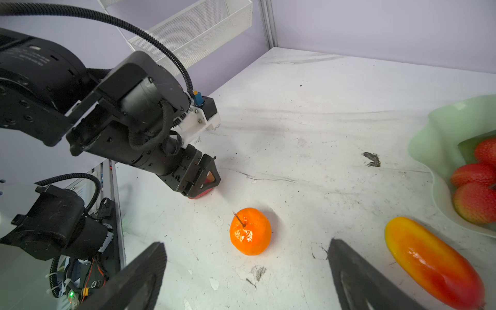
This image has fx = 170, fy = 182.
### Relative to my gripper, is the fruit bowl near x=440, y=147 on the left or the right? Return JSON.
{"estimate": "right"}

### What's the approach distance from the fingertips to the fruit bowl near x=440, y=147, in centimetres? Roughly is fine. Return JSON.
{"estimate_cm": 14}

